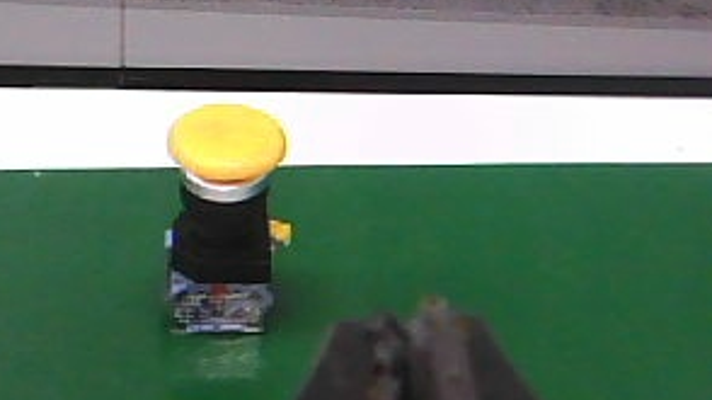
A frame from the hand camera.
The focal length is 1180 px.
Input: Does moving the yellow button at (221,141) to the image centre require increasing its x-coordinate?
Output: yes
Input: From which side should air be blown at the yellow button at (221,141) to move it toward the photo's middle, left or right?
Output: left
